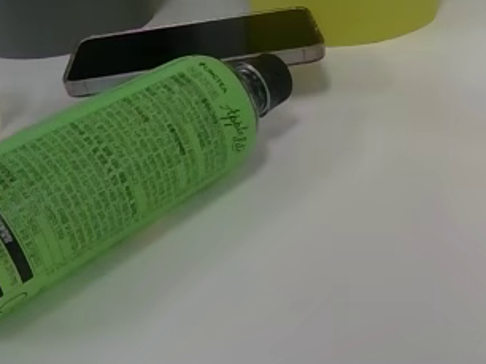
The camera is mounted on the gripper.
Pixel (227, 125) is 3.8 centimeters above the table.
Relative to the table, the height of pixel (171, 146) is 4.3 centimeters.
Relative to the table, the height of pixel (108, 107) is 6.2 centimeters.
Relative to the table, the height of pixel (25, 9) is 4.0 centimeters.
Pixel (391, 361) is 0.0 centimeters above the table.
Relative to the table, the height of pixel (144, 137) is 5.1 centimeters.
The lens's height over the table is 17.5 centimeters.
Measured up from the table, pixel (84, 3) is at 3.6 centimeters.
